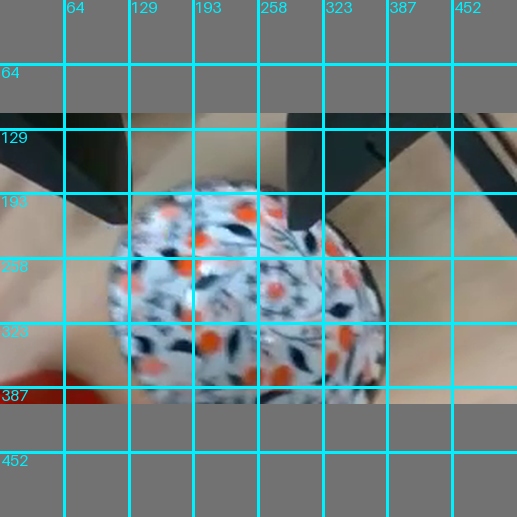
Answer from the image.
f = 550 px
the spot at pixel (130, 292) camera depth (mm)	236
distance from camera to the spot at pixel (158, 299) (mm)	247
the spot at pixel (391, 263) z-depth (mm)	248
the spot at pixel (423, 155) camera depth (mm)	231
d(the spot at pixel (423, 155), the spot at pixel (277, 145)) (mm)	64
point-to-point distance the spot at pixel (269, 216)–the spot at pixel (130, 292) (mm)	69
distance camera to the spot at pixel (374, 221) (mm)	247
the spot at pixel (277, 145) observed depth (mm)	252
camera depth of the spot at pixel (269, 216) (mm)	226
